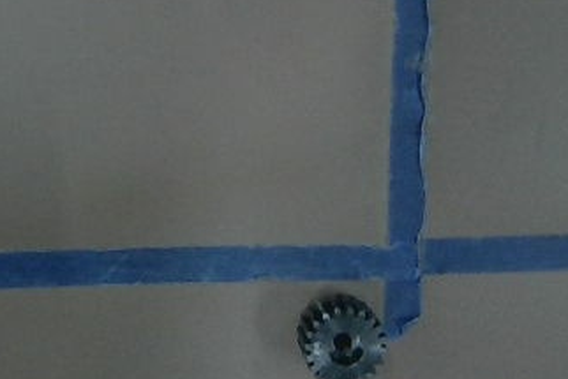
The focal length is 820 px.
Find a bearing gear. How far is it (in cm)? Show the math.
Pixel: (343, 341)
Edge pixels: (323, 301), (361, 378)
Size in the image = sqrt((361 - 323)**2 + (378 - 301)**2) = 86 px
Real size ~ 2.3 cm
Depth = focal length * real size / size in the image = 820 * 2.3 / 86 = 21.9 cm
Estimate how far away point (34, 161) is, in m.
0.211
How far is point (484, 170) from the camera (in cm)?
21.5
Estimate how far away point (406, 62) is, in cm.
21.0
